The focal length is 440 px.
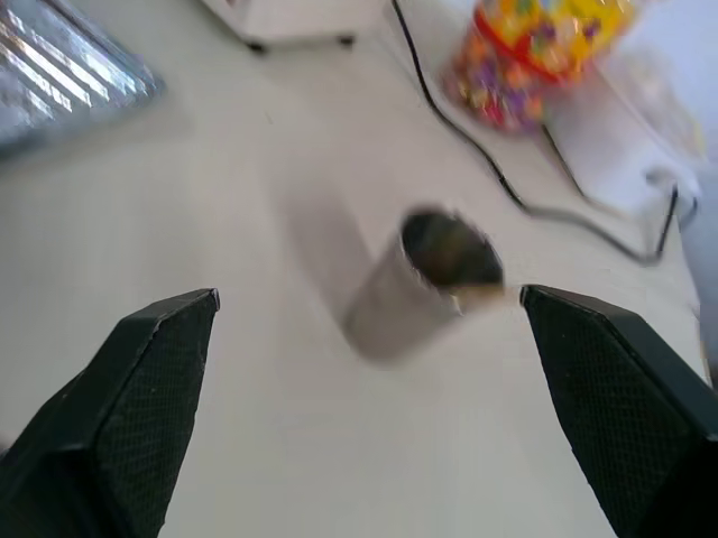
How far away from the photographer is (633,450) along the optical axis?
0.065 m

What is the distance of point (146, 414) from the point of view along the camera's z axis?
6.7cm

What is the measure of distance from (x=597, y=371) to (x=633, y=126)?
0.518 meters

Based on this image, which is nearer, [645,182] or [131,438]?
[131,438]

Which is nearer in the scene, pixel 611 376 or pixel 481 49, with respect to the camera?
pixel 611 376

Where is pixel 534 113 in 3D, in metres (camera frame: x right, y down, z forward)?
(0.217, -0.182, 0.522)

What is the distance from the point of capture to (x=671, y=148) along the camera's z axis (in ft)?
1.526

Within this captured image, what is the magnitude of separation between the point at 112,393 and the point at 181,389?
0.021 meters

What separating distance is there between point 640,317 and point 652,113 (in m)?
0.526

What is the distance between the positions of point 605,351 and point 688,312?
489mm

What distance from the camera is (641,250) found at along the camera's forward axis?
1.629 feet

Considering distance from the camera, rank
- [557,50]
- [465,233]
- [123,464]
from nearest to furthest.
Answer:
[123,464], [465,233], [557,50]

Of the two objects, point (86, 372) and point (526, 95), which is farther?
point (526, 95)

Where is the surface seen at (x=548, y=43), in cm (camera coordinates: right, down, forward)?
(20.1, -22.9, 44.9)

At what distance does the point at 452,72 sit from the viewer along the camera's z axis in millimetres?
511

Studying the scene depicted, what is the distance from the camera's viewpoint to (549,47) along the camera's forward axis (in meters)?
0.451

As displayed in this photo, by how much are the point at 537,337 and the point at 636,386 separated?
0.034 metres

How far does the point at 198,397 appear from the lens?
9.2 cm

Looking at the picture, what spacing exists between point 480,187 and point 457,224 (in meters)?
0.214

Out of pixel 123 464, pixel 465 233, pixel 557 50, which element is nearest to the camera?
pixel 123 464

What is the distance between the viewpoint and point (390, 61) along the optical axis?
1.714 feet

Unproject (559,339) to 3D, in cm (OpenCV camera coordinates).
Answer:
(4.1, 1.4, 8.8)

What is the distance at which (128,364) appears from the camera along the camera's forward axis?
6.5cm
